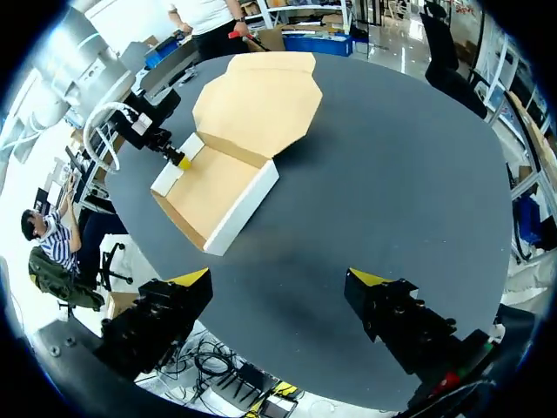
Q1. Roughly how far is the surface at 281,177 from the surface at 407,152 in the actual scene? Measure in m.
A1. roughly 0.211 m

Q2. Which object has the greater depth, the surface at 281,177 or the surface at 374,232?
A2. the surface at 281,177

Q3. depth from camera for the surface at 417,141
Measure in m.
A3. roughly 0.236 m

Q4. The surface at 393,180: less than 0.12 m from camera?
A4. no

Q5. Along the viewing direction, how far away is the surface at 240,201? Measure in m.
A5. roughly 0.219 m

